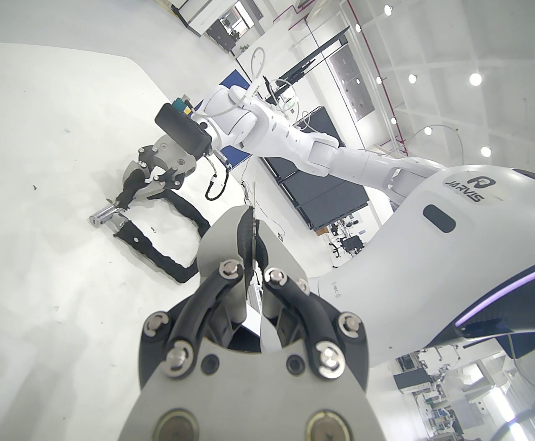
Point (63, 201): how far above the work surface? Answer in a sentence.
It's 0.0 cm up.
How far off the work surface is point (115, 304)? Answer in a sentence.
It's 0.0 cm up.
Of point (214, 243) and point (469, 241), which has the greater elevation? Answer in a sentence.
Point (469, 241) is higher.
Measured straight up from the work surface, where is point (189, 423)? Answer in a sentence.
It's 22.7 cm up.
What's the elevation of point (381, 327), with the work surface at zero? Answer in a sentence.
Its height is 24.9 cm.
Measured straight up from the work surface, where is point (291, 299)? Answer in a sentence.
It's 24.8 cm up.
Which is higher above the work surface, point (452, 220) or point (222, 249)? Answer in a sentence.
It's point (452, 220).
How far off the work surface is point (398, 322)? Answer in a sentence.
It's 27.7 cm up.
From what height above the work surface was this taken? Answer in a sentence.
The camera is at 28.0 cm.
